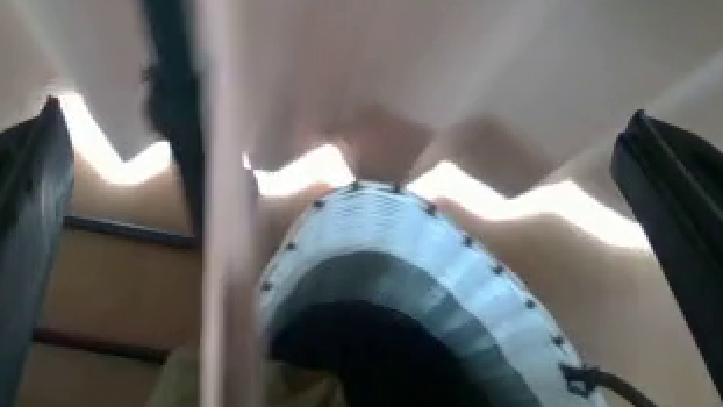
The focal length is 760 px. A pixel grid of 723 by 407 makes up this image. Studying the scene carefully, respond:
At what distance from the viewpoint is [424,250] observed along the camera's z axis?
2.284 ft

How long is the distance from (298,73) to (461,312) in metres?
0.299

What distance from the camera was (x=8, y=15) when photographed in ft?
2.338

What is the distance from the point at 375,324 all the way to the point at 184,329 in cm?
32.8

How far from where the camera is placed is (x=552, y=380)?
0.666 m

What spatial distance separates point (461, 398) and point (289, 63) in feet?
1.262

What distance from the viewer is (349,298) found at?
30.65 inches

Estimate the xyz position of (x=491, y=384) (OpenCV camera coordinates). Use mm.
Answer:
(128, 181, 778)

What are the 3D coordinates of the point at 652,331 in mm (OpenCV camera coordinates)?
(426, 188, 1164)

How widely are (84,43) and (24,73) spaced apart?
0.127 m

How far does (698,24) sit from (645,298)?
550mm

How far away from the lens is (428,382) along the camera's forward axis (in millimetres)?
782

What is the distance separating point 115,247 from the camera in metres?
0.996

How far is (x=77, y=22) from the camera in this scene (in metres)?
0.735

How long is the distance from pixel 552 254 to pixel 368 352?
47.4 centimetres

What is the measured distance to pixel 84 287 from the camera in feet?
3.219

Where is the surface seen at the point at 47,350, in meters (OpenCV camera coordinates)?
(-0.412, 0.193, 0.962)

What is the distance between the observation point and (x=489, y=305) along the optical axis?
681 mm
